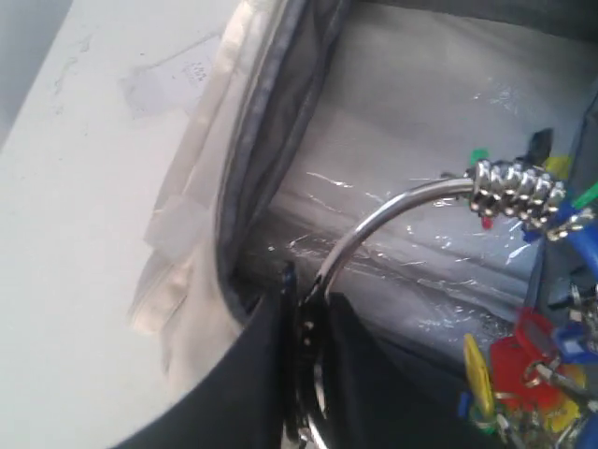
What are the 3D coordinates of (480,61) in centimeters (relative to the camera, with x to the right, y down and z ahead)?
(14.5, -11.3, 36.8)

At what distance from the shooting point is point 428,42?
376mm

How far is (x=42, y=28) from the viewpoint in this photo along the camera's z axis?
0.512 meters

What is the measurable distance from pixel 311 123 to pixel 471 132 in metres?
0.125

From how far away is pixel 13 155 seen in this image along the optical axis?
49.1cm

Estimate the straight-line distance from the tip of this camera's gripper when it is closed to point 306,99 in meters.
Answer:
0.212

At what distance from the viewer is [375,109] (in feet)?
1.224

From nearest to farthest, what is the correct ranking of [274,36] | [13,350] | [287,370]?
[287,370] → [274,36] → [13,350]

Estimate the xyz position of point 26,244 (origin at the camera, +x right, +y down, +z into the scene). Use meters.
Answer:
(-0.272, 0.041, 0.467)

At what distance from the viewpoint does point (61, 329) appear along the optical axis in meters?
0.442

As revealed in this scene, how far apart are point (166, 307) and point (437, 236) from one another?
0.195 metres

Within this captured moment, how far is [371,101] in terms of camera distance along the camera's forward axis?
0.375 m

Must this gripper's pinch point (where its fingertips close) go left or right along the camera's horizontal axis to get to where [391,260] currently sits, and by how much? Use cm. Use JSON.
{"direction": "right", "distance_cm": 6.8}

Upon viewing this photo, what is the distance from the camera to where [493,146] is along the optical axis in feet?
1.167

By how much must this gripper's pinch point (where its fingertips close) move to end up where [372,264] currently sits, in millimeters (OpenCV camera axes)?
(54, 13, 224)

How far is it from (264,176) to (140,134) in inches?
8.29

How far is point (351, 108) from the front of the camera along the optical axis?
0.375m

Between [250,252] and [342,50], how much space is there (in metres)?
0.182

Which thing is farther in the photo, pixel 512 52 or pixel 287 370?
pixel 512 52

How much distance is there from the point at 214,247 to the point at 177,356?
0.073 m

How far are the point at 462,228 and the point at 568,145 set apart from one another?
0.101 meters

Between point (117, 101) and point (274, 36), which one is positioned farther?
point (117, 101)

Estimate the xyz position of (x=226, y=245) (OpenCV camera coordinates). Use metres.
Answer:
(-0.040, 0.024, 0.263)

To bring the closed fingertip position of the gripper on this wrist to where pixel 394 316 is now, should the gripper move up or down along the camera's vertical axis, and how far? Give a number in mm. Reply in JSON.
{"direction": "down", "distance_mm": 51}

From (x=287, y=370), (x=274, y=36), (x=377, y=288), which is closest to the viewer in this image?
(x=287, y=370)

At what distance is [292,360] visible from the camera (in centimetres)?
10.6

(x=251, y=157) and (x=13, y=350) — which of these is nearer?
(x=251, y=157)
